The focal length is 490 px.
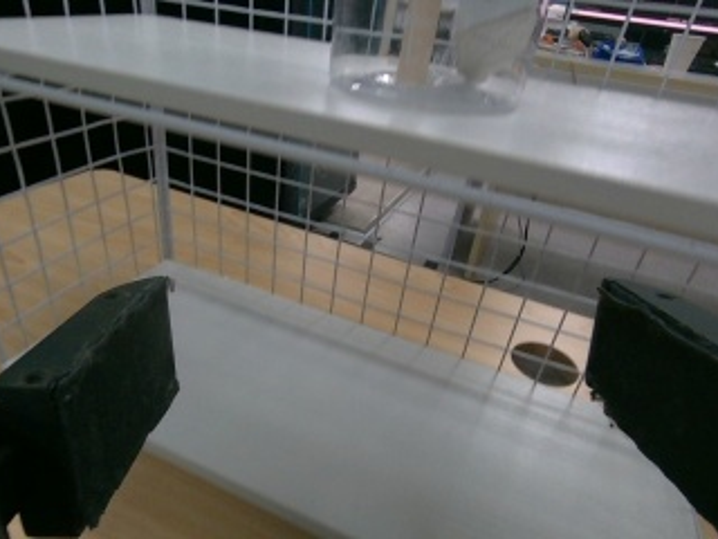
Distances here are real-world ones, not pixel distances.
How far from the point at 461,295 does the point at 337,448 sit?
0.210 metres

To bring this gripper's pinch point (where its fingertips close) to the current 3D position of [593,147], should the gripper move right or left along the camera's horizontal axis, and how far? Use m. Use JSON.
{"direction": "right", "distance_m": 0.070}

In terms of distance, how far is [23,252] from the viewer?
0.427 m

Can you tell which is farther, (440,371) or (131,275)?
(131,275)

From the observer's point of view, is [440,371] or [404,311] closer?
[440,371]

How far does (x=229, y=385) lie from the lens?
0.303 metres

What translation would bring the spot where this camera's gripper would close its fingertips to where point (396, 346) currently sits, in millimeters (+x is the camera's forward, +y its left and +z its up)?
(237, -22, -49)

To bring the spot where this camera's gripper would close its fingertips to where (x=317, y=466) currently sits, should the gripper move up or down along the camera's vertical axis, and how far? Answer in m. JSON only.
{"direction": "down", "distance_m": 0.099}

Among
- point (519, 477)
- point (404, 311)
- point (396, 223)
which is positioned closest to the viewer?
point (519, 477)

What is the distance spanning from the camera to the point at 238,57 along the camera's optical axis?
223 millimetres

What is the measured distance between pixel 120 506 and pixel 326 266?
26.5 cm

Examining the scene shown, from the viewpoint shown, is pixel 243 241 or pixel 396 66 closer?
pixel 396 66

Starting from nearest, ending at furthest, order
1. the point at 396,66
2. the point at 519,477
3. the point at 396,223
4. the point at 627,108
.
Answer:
the point at 396,66
the point at 627,108
the point at 519,477
the point at 396,223

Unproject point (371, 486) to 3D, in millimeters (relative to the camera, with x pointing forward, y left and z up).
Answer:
(255, -6, -113)

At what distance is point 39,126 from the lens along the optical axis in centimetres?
102.2

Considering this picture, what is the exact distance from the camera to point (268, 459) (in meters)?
0.262

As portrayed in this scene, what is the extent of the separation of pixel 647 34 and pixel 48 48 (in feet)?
6.780

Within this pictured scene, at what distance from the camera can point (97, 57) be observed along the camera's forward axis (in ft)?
0.608

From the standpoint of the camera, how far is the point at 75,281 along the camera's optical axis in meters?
0.398

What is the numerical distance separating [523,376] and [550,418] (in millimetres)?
48

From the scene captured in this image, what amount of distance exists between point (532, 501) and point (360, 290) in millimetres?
219

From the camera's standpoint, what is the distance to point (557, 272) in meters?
1.543

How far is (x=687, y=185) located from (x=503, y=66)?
0.069 m

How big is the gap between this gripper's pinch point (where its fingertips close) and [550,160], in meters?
0.067

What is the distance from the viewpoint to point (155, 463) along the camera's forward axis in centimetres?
26.3

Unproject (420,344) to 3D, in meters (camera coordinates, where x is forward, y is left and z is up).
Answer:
(0.354, -0.044, -0.054)

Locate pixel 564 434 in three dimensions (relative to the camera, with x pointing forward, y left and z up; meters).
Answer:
(0.299, -0.124, -0.100)
